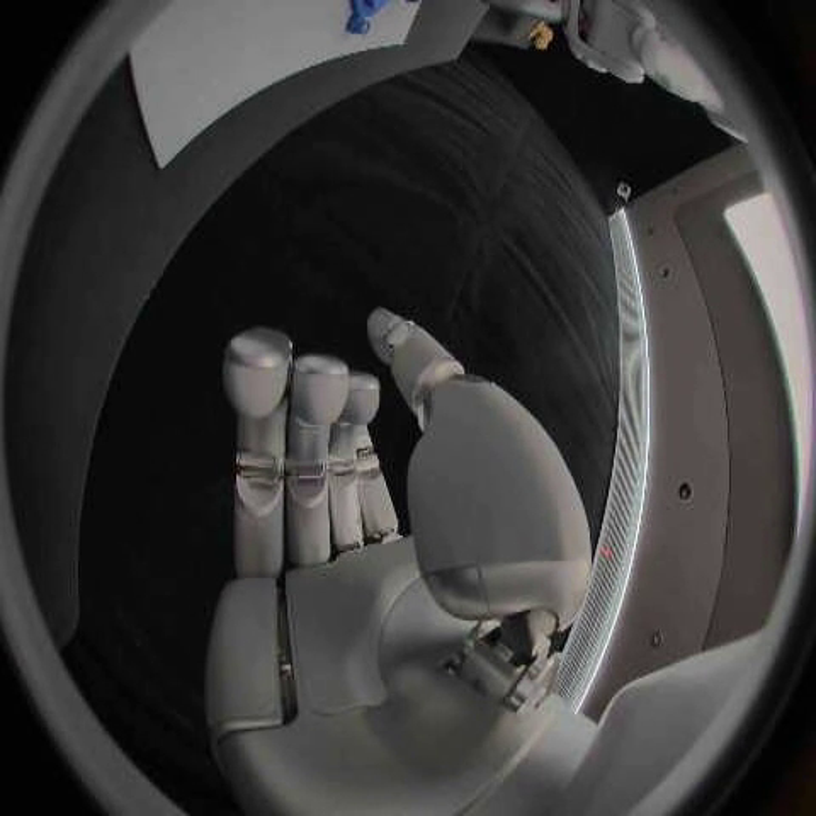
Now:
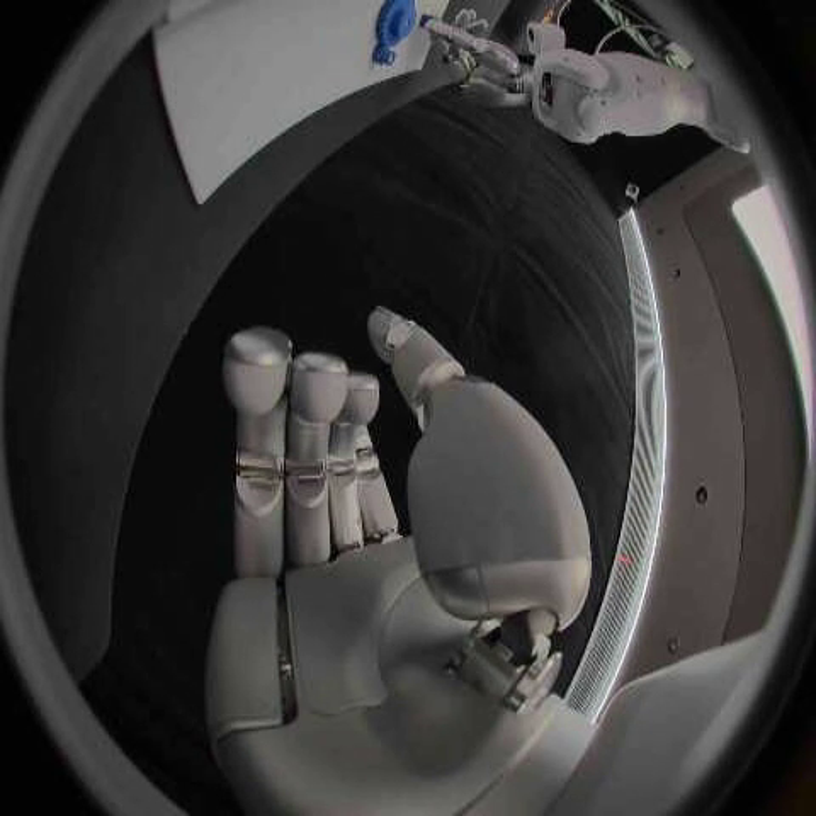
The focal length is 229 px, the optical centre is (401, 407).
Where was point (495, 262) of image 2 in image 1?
[479, 250]
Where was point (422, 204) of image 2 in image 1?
[406, 188]
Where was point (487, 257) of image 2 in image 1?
[471, 244]
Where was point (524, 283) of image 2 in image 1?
[509, 272]
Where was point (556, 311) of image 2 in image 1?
[541, 303]
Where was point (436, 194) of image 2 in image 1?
[420, 179]
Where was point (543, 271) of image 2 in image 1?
[528, 261]
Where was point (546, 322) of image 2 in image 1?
[530, 312]
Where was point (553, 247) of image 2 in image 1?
[540, 239]
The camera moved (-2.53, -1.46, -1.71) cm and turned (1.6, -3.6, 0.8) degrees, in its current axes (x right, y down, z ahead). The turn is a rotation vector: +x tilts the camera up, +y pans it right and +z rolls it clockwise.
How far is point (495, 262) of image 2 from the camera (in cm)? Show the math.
Match in image 1: (479, 250)
Lens distortion: too large to triangulate
Depth by eye ~ 80.4 cm
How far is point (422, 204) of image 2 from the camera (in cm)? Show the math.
Match in image 1: (406, 188)
Lens distortion: too large to triangulate
Depth by eye ~ 69.1 cm
